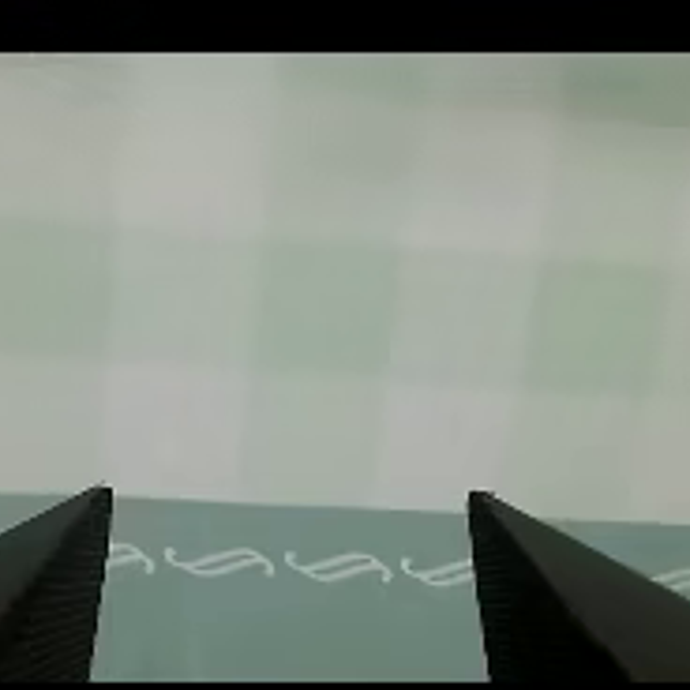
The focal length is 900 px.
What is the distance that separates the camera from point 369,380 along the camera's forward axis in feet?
0.88

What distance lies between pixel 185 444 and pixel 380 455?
0.191 feet

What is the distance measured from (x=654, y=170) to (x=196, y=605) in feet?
0.62

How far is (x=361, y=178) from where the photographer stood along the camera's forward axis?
0.26 meters

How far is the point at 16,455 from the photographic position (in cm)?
25.5

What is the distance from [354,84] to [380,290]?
59 millimetres

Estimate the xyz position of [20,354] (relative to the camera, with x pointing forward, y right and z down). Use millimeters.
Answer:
(252, -92, 3)

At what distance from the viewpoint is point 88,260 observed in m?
0.25

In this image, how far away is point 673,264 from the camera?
0.905 feet

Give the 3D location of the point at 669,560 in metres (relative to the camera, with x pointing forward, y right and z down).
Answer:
(0.288, 0.103, 0.069)

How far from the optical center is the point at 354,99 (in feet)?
0.85

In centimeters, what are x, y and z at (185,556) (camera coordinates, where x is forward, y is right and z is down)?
(26.5, -4.8, 6.3)

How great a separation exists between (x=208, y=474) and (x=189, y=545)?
23 millimetres

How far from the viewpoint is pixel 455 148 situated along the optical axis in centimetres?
26.3

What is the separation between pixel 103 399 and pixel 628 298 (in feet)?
0.52

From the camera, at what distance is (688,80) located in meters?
0.27

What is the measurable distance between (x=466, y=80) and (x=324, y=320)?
3.12 inches

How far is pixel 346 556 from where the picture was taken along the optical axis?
0.27m
